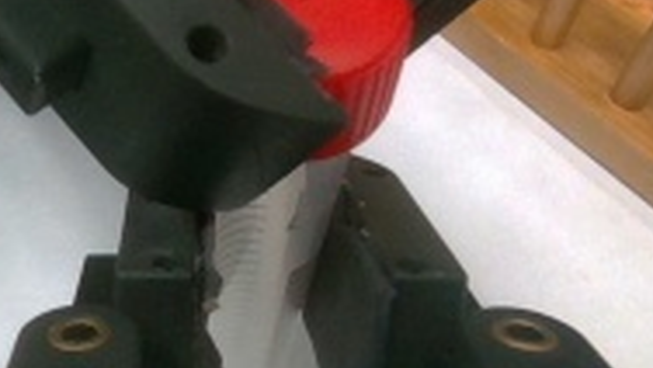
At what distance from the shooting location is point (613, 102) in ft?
0.77

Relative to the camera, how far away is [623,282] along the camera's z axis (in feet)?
0.72

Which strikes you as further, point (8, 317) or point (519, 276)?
point (519, 276)

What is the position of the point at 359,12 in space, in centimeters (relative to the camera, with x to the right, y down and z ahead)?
(0.3, -1.5, 6.6)

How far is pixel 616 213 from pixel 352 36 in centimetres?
18.6

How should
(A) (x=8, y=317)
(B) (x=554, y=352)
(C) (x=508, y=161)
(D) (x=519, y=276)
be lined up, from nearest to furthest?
(B) (x=554, y=352) → (A) (x=8, y=317) → (D) (x=519, y=276) → (C) (x=508, y=161)

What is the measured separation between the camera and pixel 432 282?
0.08 m

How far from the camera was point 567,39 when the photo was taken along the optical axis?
0.25m

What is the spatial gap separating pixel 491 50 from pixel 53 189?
5.63 inches

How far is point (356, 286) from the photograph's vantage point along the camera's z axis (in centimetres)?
8.3

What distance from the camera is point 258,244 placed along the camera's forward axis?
8.4cm

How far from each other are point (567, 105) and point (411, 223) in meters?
0.17

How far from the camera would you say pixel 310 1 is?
6.6 centimetres

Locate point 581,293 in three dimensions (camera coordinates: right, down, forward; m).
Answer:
(0.066, 0.029, 0.217)

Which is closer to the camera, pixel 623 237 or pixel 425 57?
pixel 623 237

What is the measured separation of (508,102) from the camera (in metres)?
0.25

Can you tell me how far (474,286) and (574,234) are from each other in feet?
0.12

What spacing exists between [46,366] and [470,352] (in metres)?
0.04

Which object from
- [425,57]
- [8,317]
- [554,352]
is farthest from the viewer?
[425,57]

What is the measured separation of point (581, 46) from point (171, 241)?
0.649 ft

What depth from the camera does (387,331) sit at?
0.08 meters

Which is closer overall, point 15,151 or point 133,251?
point 133,251

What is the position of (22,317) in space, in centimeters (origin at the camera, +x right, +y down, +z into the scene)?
(-8.1, 3.6, 19.0)
